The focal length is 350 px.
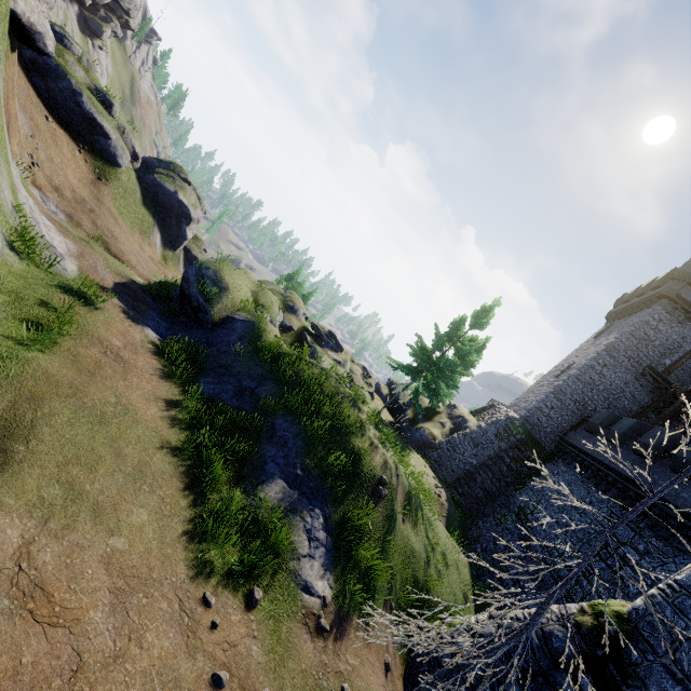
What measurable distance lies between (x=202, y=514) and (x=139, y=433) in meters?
2.50

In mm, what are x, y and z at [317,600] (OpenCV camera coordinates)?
(-608, 5641, 7633)

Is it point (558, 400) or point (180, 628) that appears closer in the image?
point (180, 628)

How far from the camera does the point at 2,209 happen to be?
995 centimetres

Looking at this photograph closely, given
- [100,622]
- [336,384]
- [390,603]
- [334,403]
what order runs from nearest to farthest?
[100,622] < [390,603] < [334,403] < [336,384]

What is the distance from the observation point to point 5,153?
35.4ft

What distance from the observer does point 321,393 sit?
13117 millimetres

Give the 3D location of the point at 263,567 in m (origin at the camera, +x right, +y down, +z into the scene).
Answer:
(-1.80, 4.89, 7.61)

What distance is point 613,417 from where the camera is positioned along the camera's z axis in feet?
74.8

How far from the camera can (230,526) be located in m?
8.01

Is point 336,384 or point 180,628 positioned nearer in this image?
point 180,628

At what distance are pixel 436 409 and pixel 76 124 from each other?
3503cm

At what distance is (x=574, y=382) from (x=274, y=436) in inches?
1008

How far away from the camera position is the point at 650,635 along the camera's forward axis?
7.77 metres

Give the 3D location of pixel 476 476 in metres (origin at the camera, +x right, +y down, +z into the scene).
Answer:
(10.35, 10.35, 27.25)

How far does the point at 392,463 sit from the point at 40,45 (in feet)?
70.7

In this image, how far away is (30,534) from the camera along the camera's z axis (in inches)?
201

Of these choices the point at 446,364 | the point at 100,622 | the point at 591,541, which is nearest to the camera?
the point at 100,622

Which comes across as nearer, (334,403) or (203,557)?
(203,557)

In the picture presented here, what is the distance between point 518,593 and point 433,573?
6.88 metres

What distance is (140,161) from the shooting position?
26.5 m

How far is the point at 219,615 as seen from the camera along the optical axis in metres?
6.21

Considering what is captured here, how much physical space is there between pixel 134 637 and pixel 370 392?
27.4 meters
